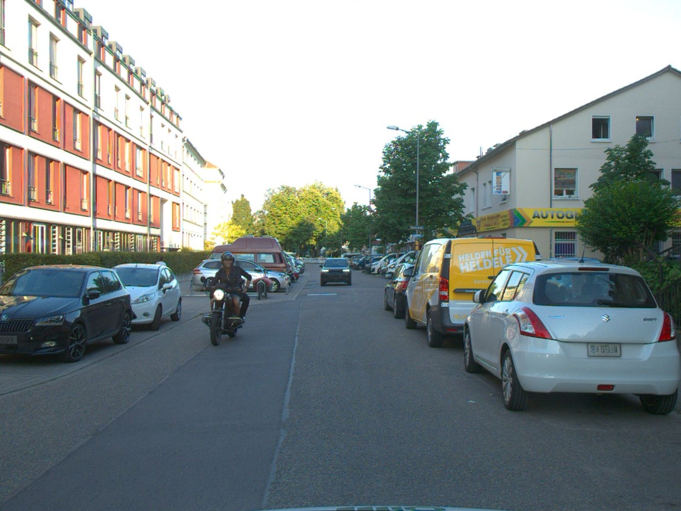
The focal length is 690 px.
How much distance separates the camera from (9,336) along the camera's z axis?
33.7 feet

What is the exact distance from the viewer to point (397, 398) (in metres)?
7.45

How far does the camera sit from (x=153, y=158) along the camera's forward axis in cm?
6236

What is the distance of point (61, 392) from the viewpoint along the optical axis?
869 cm

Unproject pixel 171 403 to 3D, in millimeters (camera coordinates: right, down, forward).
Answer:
(-1813, 1519, 7427)

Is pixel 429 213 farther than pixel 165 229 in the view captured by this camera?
No

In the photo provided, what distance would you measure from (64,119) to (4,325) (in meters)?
33.7

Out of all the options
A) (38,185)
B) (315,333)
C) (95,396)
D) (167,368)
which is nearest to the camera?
(95,396)

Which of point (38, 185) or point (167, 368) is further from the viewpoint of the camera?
point (38, 185)

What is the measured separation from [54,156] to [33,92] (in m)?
3.81

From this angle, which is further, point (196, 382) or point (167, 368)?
point (167, 368)

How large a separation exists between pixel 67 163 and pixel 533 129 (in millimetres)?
27547

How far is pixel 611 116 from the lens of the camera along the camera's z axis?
3954cm

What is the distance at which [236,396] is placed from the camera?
763 cm

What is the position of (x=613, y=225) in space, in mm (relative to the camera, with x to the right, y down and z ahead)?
(4943, -520, 12312)

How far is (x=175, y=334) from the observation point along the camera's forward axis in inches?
613

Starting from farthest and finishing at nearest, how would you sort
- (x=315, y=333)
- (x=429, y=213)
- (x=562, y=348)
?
(x=429, y=213) → (x=315, y=333) → (x=562, y=348)

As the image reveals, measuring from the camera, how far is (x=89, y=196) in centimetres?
4529

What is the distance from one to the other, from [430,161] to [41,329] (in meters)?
32.8

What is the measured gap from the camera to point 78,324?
11.3 m

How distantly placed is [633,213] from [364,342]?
5275 millimetres

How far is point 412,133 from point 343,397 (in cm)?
3351

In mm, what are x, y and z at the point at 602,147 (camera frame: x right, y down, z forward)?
(15208, -5939, 39552)
